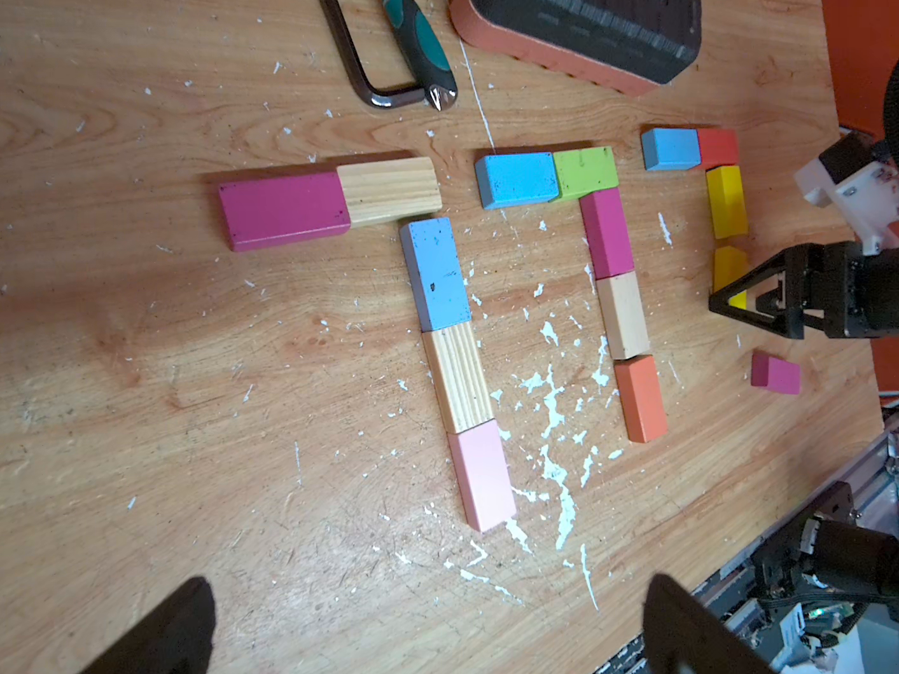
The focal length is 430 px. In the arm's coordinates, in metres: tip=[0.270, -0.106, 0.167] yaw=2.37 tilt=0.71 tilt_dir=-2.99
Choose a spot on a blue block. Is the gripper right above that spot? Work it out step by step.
Blue block: pixel (441, 297)
Going straight down, the gripper lands at: (300, 477)
Gap right in the image: about 0.076 m
Gap up in the image: about 0.095 m
Image right, in the arm's axes = (cos(yaw), sin(yaw)) = (cos(2.37), sin(2.37)) = (-0.717, 0.697)
Image up, in the arm's axes = (-sin(yaw), cos(yaw)) = (-0.697, -0.717)
Move = gap right * image right + gap up * image up = 0.076 * (-0.717, 0.697) + 0.095 * (-0.697, -0.717) = (-0.121, -0.015) m
Goal = tip + move = (0.270, -0.106) + (-0.121, -0.015) = (0.149, -0.121) m
Distance to move = sqrt((-0.121)^2 + (-0.015)^2) = 0.122 m
Lined up (within 0.02 m)? 0.122 >= 0.02, so no
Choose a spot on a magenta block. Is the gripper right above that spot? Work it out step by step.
Magenta block: pixel (279, 210)
Going straight down, the gripper lands at: (300, 477)
Gap right in the image: about -0.016 m
Gap up in the image: about 0.128 m
Image right, in the arm's axes = (cos(yaw), sin(yaw)) = (cos(2.37), sin(2.37)) = (-0.717, 0.697)
Image up, in the arm's axes = (-sin(yaw), cos(yaw)) = (-0.697, -0.717)
Move = gap right * image right + gap up * image up = -0.016 * (-0.717, 0.697) + 0.128 * (-0.697, -0.717) = (-0.078, -0.103) m
Goal = tip + move = (0.270, -0.106) + (-0.078, -0.103) = (0.192, -0.209) m
Distance to move = sqrt((-0.078)^2 + (-0.103)^2) = 0.129 m
Lined up (within 0.02 m)? 0.129 >= 0.02, so no
